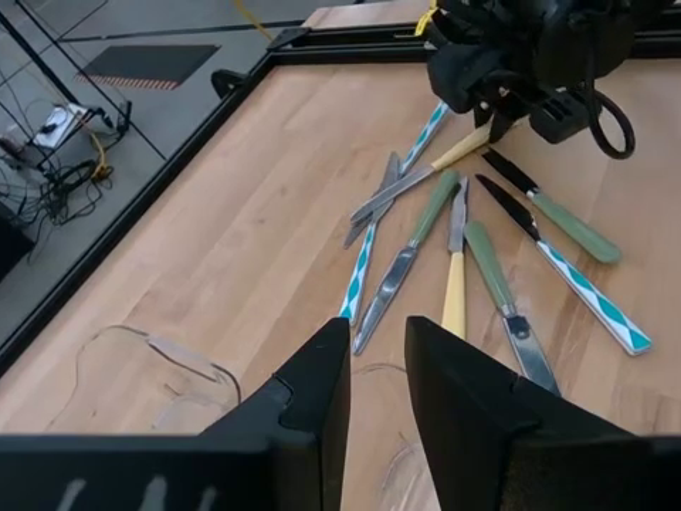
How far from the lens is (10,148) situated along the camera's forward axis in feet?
9.605

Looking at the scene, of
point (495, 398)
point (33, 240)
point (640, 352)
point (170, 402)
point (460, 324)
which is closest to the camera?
point (495, 398)

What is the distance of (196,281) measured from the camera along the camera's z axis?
1.700ft

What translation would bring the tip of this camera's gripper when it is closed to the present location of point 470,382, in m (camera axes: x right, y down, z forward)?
(0.012, -0.001, -0.038)

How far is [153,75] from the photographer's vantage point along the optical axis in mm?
3464

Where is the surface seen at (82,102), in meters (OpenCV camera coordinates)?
(-1.870, -1.107, 3.292)

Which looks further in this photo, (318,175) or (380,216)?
(318,175)

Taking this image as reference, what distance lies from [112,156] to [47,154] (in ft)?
1.432

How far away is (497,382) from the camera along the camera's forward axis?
0.071m

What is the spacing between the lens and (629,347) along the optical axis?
32.1cm

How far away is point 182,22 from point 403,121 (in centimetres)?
409.5

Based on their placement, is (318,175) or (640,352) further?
(318,175)

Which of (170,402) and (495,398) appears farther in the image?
(170,402)

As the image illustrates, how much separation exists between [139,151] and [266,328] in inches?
107.28

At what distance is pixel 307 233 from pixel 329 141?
0.529 ft

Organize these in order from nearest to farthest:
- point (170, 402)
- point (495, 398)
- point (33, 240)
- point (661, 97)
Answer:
point (495, 398) < point (170, 402) < point (661, 97) < point (33, 240)

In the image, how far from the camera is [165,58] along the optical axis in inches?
142.63

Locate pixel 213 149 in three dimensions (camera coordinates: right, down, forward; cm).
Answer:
(-19.2, -15.9, 69.1)

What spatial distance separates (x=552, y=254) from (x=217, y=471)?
399 mm

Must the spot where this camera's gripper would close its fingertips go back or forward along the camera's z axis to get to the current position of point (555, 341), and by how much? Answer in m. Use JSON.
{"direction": "forward", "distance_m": 0.238}

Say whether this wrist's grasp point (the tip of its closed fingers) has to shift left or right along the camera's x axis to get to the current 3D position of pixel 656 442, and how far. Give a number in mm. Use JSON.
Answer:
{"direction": "right", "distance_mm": 17}

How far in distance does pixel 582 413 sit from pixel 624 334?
31.6cm

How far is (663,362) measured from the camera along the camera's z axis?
31.5 centimetres

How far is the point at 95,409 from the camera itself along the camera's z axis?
17.58 inches

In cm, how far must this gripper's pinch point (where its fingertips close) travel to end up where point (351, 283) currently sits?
32.7

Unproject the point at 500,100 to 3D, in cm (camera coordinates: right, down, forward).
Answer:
(15.1, -14.7, 43.8)

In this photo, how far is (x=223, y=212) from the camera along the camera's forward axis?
1.918 feet
